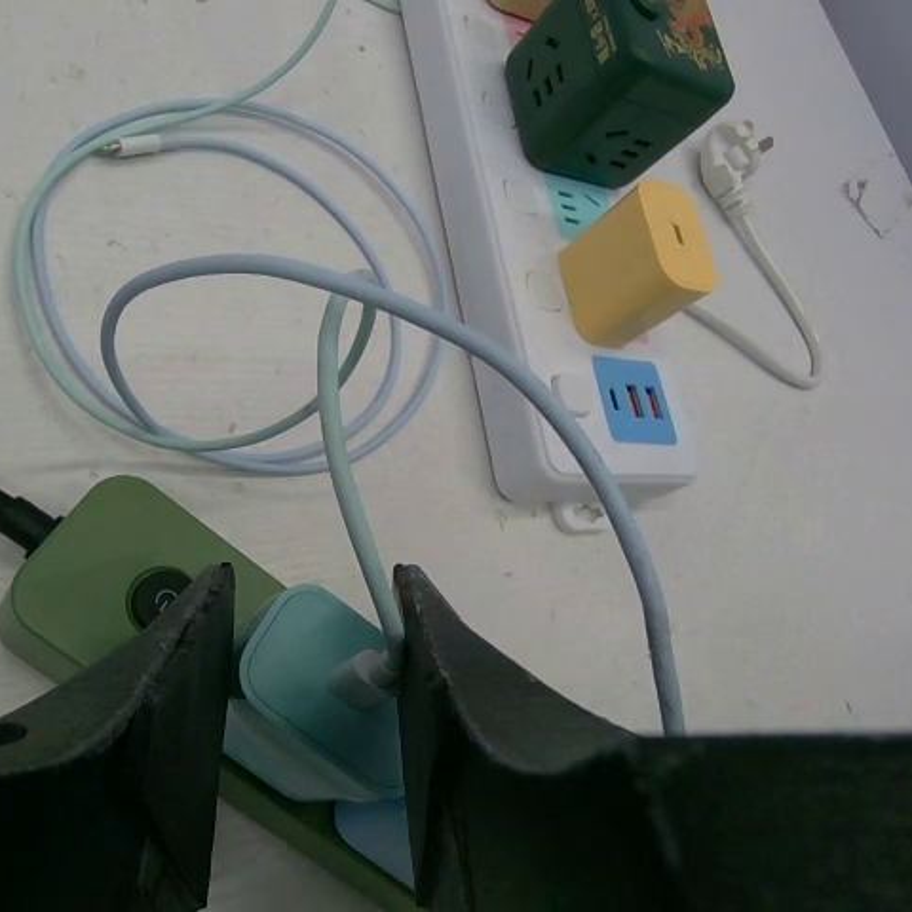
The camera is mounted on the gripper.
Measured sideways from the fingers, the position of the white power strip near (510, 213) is 7 cm to the right.
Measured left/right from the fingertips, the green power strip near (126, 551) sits 5 cm to the left.
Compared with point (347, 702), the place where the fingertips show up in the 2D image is higher.
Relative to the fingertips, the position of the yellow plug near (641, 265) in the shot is higher.
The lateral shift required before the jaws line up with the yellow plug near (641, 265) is 10 cm to the right.
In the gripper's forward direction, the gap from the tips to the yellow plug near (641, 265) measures 13 cm.
